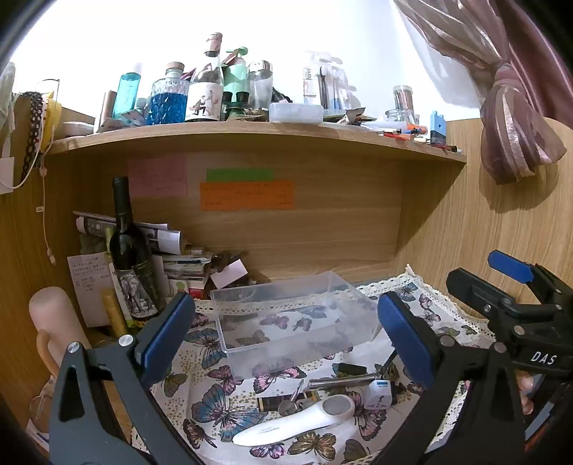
What's the z-distance of the surface at (171, 401) from the camera?
I'd say 19.7 cm.

Range to the surface at (473, 184)?
It's 31.9 cm away.

how far apart the surface at (211, 413) and the surface at (171, 401)
About 5.8 cm.

how far away is the surface at (211, 413) from the camera in this shot
19.7 cm or so.

Could you estimate how far the surface at (303, 164) is from the camera?
Looks like 47.8 cm.

Depth estimate for the surface at (287, 176), please.
Somewhere near 47.8 cm.

Give me the range from the camera to the surface at (208, 92).
Approximately 23.8 cm.

